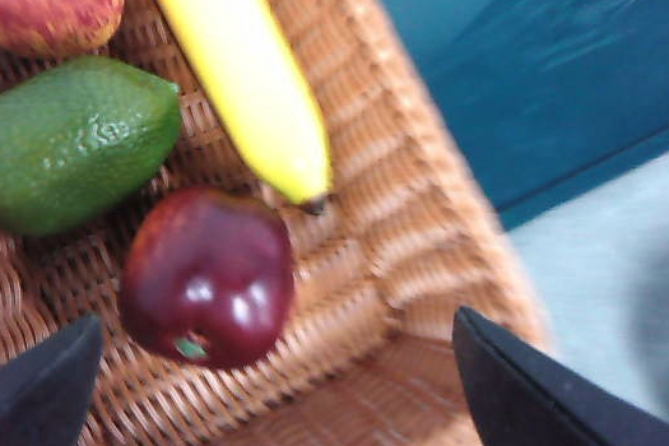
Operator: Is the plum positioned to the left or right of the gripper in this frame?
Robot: Left
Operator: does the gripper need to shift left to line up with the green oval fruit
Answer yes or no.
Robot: Yes
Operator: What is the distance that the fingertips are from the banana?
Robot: 5.5 inches
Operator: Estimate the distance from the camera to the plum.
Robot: 7.5 inches
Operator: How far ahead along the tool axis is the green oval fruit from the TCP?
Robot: 3.4 inches
